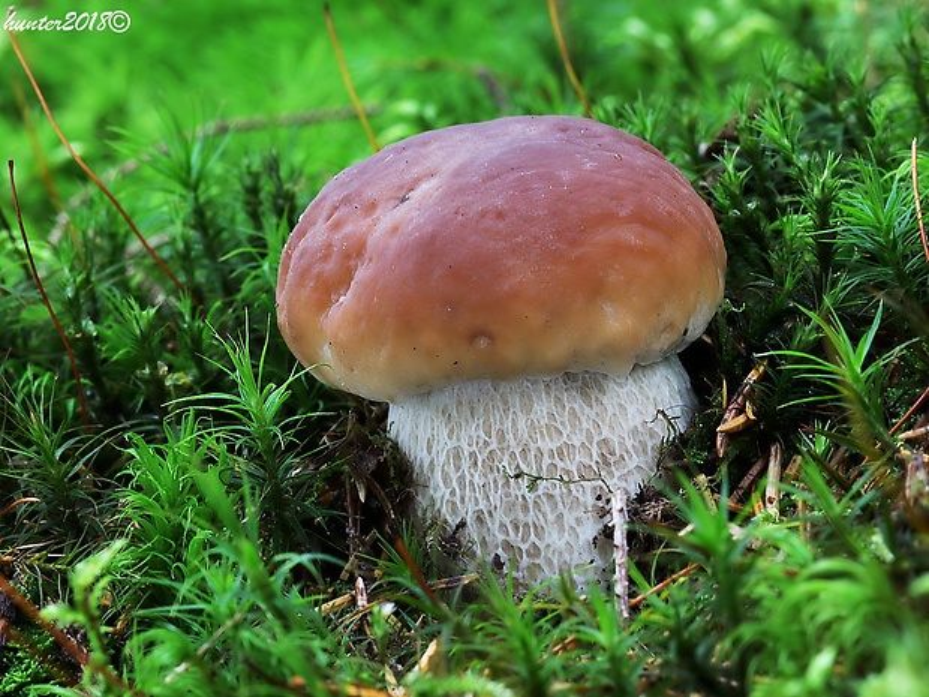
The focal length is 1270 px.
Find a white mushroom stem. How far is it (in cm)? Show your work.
Position in the image: (543, 463)
Endpoints: (417, 487), (687, 421)
Size in pixels = √((687 − 417)² + (487 − 421)²) = 278 px
Actual size ≈ 4.9 cm
Depth = focal length × actual size / size in pixels = 1270 × 4.9 / 278 = 22.4 cm
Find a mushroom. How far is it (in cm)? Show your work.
Position in the image: (511, 323)
Endpoints: (430, 134), (619, 579)
Size in pixels = √((619 − 430)² + (579 − 134)²) = 483 px
Actual size ≈ 8.3 cm
Depth = focal length × actual size / size in pixels = 1270 × 8.3 / 483 = 21.8 cm
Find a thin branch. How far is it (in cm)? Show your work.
Position in the image: (45, 296)
Endpoints: (9, 161), (87, 427)
Size in pixels = √((87 − 9)² + (427 − 161)²) = 277 px
Actual size ≈ 5.4 cm
Depth = focal length × actual size / size in pixels = 1270 × 5.4 / 277 = 24.8 cm
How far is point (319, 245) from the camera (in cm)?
22.3
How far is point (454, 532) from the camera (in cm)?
22.9
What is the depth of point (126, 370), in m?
0.271
